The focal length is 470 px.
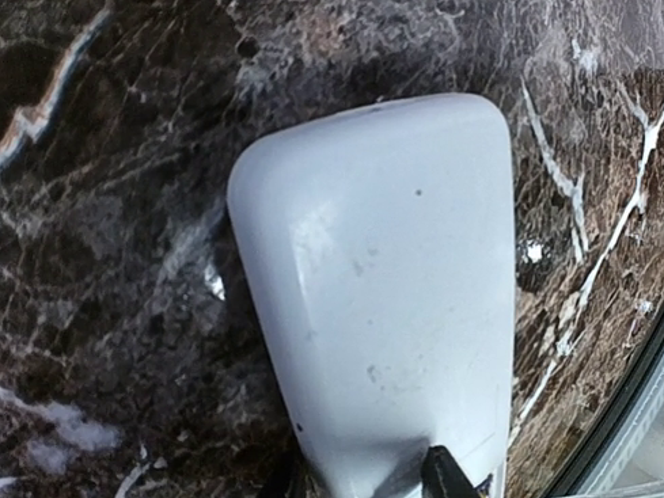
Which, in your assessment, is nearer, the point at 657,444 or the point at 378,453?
the point at 378,453

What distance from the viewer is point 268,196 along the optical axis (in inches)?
2.42

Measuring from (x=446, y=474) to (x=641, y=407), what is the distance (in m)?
0.241

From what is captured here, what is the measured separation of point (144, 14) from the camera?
6.0 centimetres

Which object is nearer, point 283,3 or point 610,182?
point 283,3

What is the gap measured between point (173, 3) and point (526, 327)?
0.128 meters

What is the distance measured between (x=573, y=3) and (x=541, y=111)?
39 mm

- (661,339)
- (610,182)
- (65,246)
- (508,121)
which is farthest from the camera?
(661,339)

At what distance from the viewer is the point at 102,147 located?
0.062 metres

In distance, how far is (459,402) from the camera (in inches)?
3.73

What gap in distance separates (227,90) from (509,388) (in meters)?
0.092

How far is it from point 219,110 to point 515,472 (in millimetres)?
172

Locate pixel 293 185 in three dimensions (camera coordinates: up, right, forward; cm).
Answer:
(0.8, -0.5, 6.2)

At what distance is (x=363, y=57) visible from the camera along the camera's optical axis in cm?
8.1

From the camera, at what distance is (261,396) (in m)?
0.089

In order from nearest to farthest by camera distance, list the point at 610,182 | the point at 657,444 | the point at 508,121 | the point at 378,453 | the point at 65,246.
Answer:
the point at 65,246 < the point at 378,453 < the point at 508,121 < the point at 610,182 < the point at 657,444

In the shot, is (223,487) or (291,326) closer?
(291,326)

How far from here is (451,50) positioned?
9.2 centimetres

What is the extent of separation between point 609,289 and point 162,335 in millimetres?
167

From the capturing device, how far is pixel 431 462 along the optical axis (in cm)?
8.6

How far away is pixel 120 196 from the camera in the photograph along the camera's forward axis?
6.6cm

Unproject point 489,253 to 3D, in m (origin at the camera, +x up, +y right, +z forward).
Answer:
(-0.001, 0.030, 0.086)

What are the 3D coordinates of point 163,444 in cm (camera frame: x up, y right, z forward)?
(-3.7, -3.2, 8.0)
